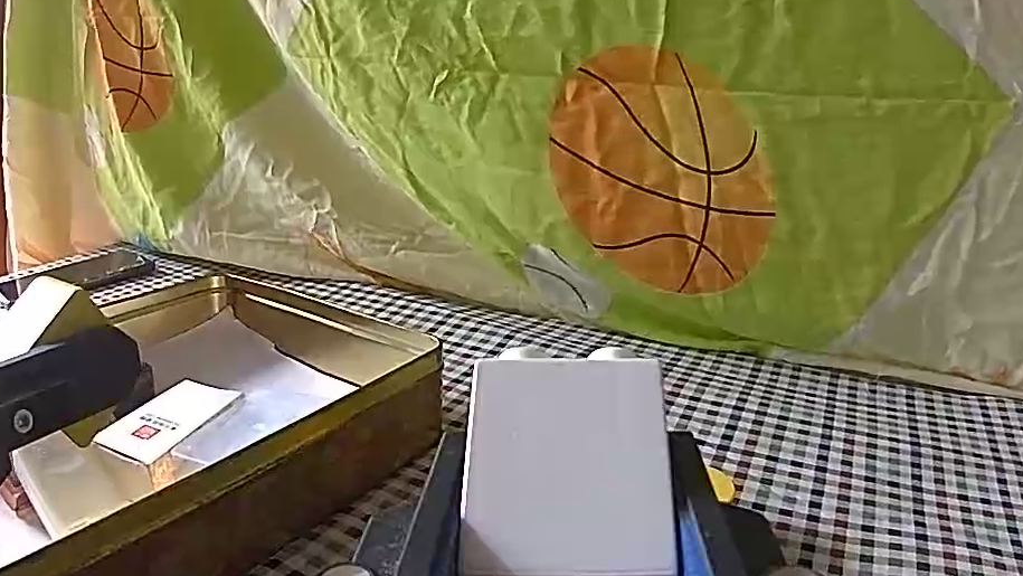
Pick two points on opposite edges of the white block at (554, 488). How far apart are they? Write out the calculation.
True size ≈ 3.1 cm
Edge pixels: (462, 488), (672, 488)
Size in the image = 672 - 462 = 210 px
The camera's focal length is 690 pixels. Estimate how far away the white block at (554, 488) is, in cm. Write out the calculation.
Distance from the camera = focal length * true size / size in the image = 690 * 3.1 / 210 = 10.2 cm
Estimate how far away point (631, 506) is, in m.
0.096
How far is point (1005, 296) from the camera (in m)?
0.392
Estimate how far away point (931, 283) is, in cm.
40.7
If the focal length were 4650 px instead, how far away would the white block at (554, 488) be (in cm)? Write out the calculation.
Distance from the camera = focal length * true size / size in the image = 4650 * 3.1 / 210 = 68.6 cm
